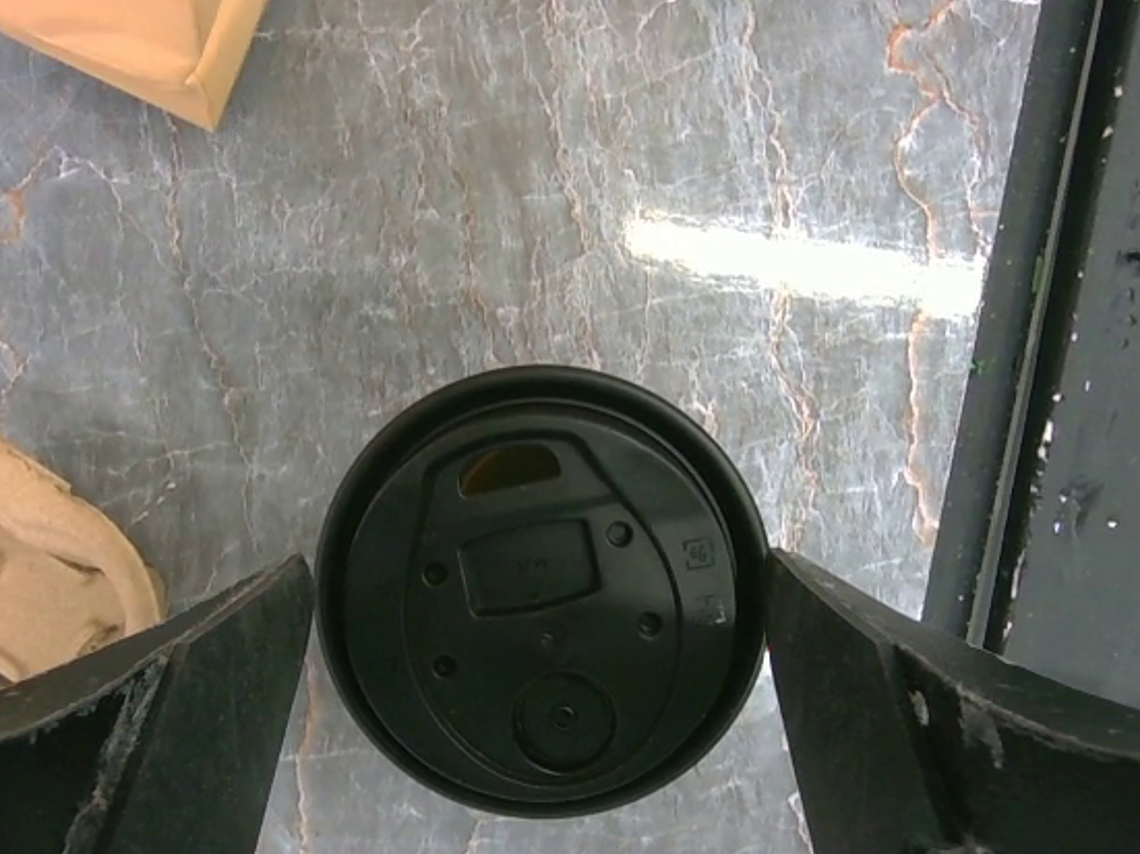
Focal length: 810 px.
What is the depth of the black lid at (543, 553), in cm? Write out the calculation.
Real size ≈ 8.6 cm
Edge pixels: (543, 367), (543, 815)
Apparent size = 815 - 367 = 448 px
Distance = focal length · real size / apparent size = 810 · 8.6 / 448 = 15.5 cm
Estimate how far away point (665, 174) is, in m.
0.24
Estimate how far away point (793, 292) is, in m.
0.24
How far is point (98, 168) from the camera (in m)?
0.25
